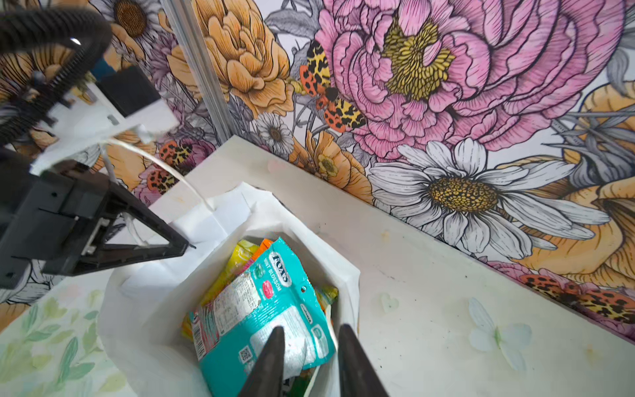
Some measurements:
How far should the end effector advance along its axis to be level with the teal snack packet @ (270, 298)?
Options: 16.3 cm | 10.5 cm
10.5 cm
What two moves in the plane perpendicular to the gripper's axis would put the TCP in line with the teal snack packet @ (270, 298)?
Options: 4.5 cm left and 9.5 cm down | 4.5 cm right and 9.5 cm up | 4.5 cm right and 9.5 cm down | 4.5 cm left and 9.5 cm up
4.5 cm left and 9.5 cm down
